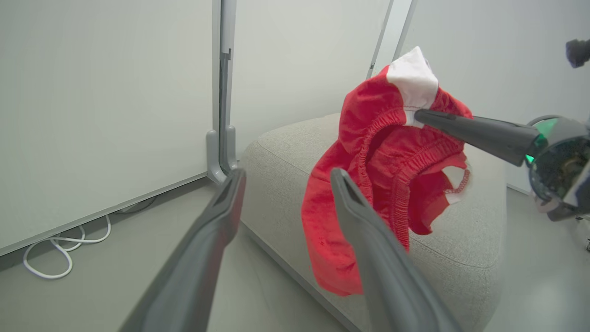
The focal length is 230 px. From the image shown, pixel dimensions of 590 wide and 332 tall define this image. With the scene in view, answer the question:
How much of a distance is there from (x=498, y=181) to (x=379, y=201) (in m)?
0.517

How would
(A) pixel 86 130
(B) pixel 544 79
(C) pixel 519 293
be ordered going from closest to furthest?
(A) pixel 86 130, (C) pixel 519 293, (B) pixel 544 79

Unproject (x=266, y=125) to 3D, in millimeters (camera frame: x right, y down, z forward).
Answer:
(-126, -147, 989)

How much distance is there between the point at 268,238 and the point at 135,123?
457 millimetres

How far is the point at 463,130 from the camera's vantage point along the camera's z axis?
0.558 ft

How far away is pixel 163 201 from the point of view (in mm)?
780

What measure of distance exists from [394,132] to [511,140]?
8.3 cm

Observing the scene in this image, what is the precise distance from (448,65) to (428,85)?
130.9 centimetres

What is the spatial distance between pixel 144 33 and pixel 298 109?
2.307ft

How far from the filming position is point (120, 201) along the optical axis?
2.093 feet

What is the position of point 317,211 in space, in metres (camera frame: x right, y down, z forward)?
(0.027, 0.063, 0.269)

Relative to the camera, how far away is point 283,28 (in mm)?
817

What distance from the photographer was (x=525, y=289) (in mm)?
704

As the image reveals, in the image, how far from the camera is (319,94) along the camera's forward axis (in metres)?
1.190

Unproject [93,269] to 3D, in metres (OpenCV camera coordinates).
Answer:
(-0.508, 0.278, 0.539)

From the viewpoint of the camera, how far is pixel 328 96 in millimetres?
1263

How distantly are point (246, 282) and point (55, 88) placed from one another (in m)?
0.612

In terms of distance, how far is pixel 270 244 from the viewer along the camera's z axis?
545mm

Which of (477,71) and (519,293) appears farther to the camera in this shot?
(477,71)

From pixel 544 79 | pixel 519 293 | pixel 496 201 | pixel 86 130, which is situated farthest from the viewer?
pixel 544 79

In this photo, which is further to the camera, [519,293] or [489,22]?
[489,22]

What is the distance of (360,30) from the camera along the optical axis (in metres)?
1.200
